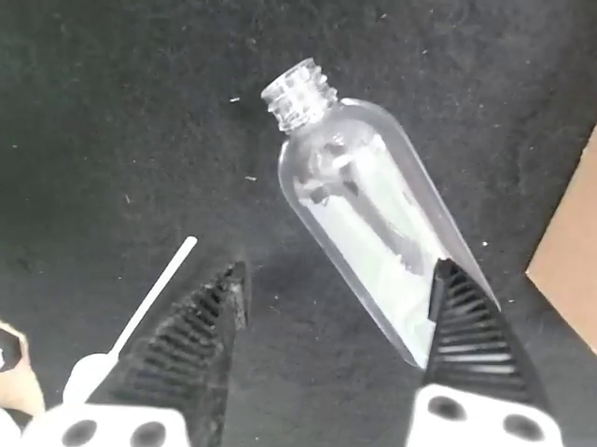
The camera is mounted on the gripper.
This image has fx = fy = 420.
The surface at x=361, y=38 to the surface at x=528, y=158, how far, in inches?
3.1
Which one is closer up, the surface at x=528, y=158 or the surface at x=361, y=38?
surface at x=361, y=38
How much further from the camera does the surface at x=292, y=392 appear to be than the surface at x=292, y=251, in inches?
1.3
Tell me if the surface at x=189, y=145 is nearer to the camera than 13 inches.
Yes
i need the depth for the surface at x=84, y=130
I need it in inches.
5.8
What is the depth value of the surface at x=590, y=108, in inches?
6.0
What's the straight distance from the surface at x=292, y=251 over to the surface at x=292, y=392, in inches?
3.0
